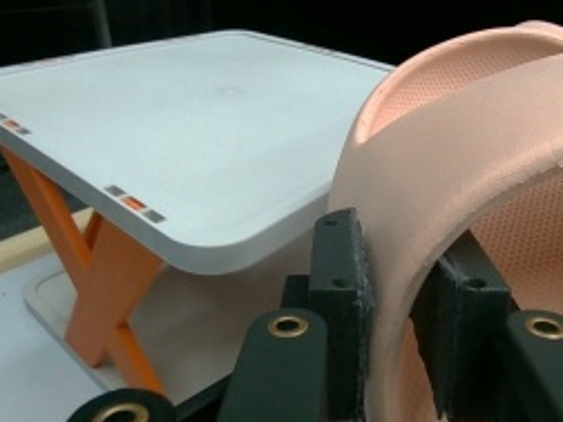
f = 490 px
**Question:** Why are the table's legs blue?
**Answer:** The table's legs are not blue; they are orange.

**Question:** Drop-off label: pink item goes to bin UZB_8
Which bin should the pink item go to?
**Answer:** Bin UZB_8

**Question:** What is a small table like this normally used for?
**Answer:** It is normally used for setting things down on.

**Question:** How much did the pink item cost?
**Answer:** I can't tell from the photo what the pink item cost.

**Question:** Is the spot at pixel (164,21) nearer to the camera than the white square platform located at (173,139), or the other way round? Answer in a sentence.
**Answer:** The nearer one is the white square platform located at (173,139).

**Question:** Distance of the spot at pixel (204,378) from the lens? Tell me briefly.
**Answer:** About 13 in from the camera.

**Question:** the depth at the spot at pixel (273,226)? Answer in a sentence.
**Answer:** That's 7 in.

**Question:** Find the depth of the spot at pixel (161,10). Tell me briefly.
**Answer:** Roughly 96 in from the viewpoint.

